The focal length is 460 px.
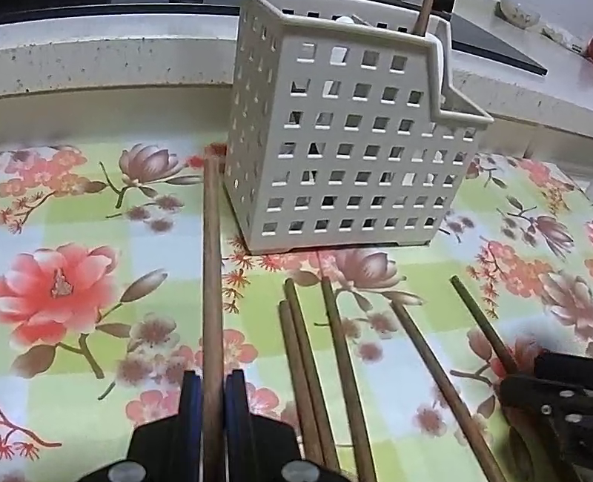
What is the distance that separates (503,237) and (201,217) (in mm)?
253

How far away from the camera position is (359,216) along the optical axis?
0.284 meters

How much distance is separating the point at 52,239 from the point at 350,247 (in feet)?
0.639

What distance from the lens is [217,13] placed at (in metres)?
0.361

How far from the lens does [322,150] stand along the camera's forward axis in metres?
0.242

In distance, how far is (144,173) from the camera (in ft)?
1.066

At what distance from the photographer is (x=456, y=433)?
8.46 inches

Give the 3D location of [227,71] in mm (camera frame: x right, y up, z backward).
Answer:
(-47, 127, -323)

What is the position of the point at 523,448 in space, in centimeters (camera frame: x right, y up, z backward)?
(13.3, -11.0, -21.5)

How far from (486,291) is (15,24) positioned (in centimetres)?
41.9

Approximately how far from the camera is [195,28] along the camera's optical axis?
12.38 inches

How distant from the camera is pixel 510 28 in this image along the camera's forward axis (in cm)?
84.6

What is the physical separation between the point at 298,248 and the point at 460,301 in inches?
4.55

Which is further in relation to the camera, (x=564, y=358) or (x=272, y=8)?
(x=564, y=358)

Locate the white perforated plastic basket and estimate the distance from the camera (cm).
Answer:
[346, 135], 23.8 cm

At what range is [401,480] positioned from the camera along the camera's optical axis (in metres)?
0.190

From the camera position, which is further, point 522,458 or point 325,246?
point 325,246

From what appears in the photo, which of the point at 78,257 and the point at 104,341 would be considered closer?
the point at 104,341
